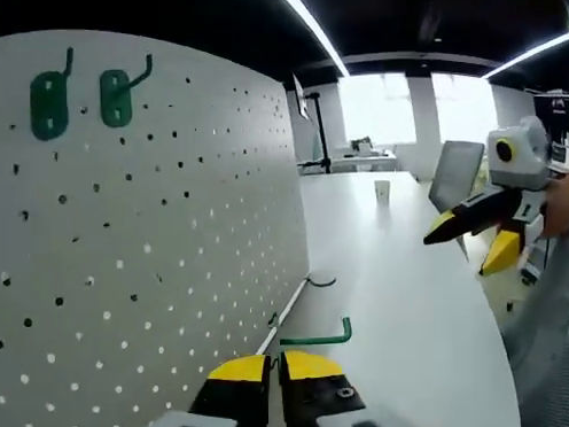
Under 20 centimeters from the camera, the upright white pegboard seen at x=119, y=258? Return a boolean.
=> True
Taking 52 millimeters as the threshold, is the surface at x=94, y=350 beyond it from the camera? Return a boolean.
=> True
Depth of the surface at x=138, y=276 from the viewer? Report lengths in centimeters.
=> The camera is 14.2 centimeters from the surface at x=138, y=276.
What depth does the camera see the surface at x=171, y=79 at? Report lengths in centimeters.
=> Approximately 16.7 centimeters.
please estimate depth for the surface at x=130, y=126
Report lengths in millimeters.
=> Around 136 millimeters.
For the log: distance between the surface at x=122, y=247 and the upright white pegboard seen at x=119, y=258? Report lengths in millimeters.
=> approx 8 millimeters
